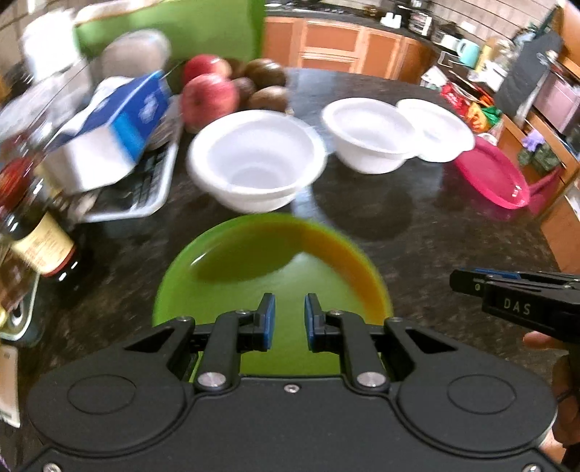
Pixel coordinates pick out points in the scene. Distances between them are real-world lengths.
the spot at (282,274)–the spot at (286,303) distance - 0.028 m.
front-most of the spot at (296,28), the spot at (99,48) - The spot at (99,48).
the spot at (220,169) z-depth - 0.293 m.
